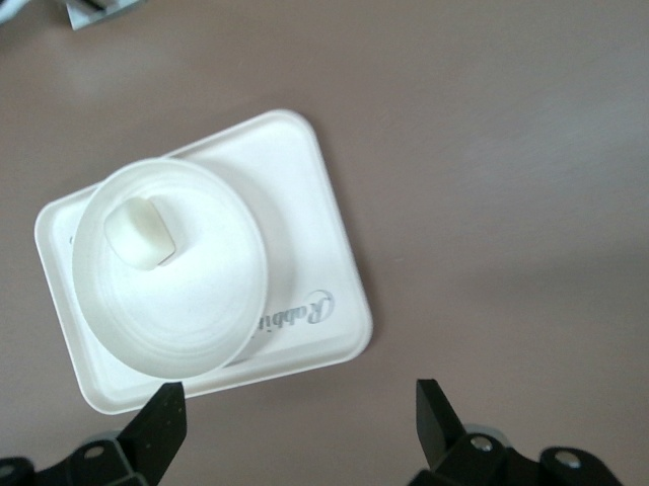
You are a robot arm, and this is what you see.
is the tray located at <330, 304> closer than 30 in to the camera Yes.
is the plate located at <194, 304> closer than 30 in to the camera Yes.
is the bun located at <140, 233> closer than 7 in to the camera No.
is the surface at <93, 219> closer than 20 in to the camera Yes.
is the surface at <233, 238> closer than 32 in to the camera Yes.
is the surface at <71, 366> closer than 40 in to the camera Yes.
